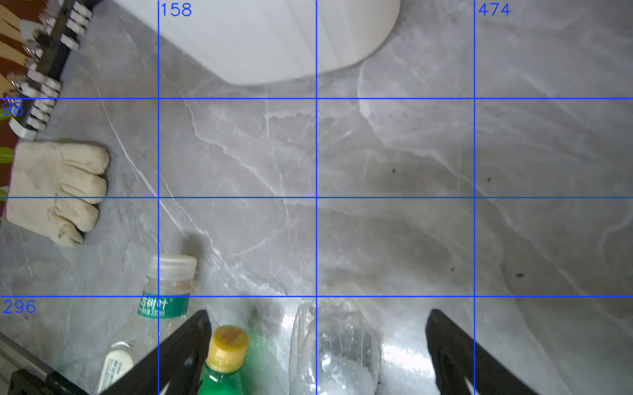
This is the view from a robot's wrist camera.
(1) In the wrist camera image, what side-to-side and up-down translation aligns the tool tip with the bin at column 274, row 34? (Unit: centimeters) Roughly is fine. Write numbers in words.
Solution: Left: three centimetres, then up: eleven centimetres
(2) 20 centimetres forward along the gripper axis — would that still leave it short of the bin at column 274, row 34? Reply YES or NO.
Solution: NO
